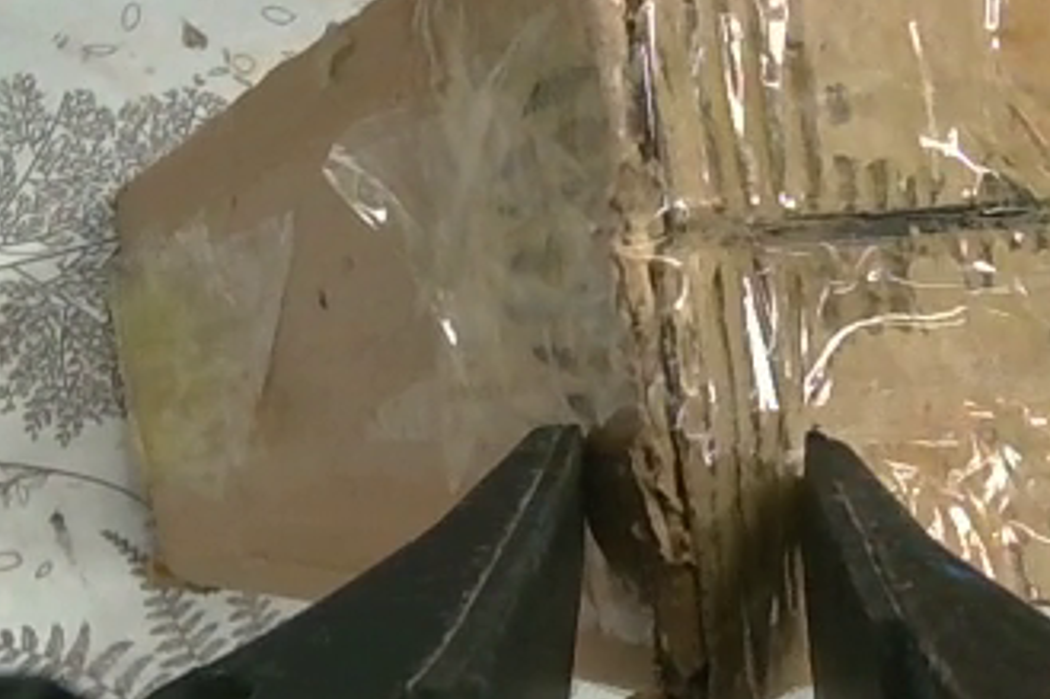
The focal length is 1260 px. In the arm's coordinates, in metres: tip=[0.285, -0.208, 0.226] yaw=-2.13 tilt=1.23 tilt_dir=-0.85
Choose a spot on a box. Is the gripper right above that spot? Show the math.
Box: pixel (984, 170)
Spot straight below the gripper: (691, 459)
Gap right in the image ≈ 0.037 m
Gap up in the image ≈ 0.041 m
Image right, in the arm's axes = (cos(yaw), sin(yaw)) = (cos(-2.13), sin(-2.13)) = (-0.531, -0.848)
Image up, in the arm's axes = (-sin(yaw), cos(yaw)) = (0.848, -0.531)
Move = gap right · image right + gap up · image up = 0.037 · (-0.531, -0.848) + 0.041 · (0.848, -0.531) = (0.015, -0.053) m
Target = tip + move = (0.285, -0.208) + (0.015, -0.053) = (0.300, -0.261) m
Distance to move = √(0.015² + (-0.053)²) = 0.055 m
Lined up (within 0.02 m)? 0.055 ≥ 0.02, so no
